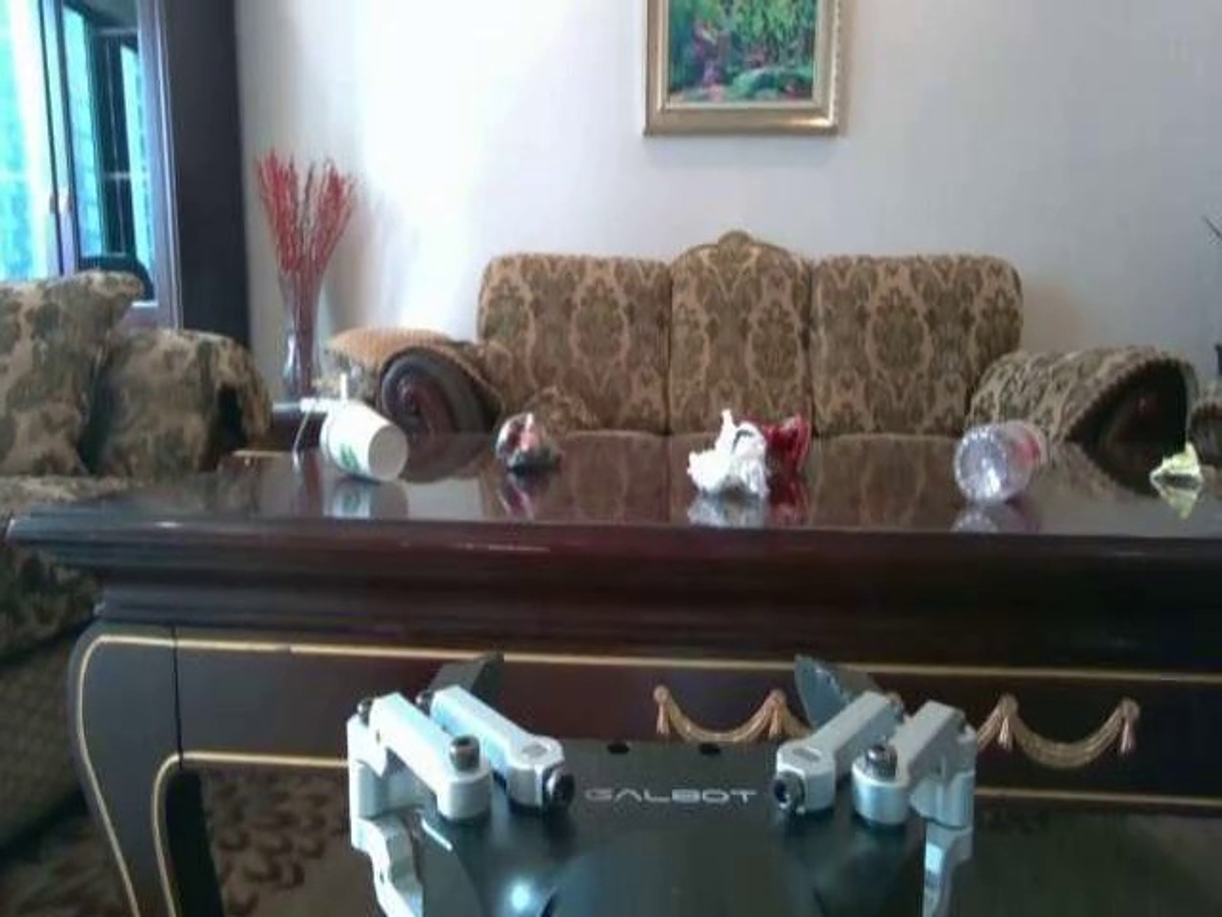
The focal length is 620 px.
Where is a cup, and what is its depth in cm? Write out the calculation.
Pixel: (363, 444)
Opposite edges: (326, 418), (401, 471)
Size in pixels = √((401 − 326)² + (471 − 418)²) = 92 px
Actual size ≈ 10.8 cm
Distance from the camera = focal length × actual size / size in pixels = 620 × 10.8 / 92 = 72.8 cm
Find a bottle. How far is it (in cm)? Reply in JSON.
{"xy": [999, 457], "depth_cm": 64.0}
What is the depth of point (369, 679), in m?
0.628
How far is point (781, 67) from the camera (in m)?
2.537
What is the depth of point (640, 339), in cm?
234.3
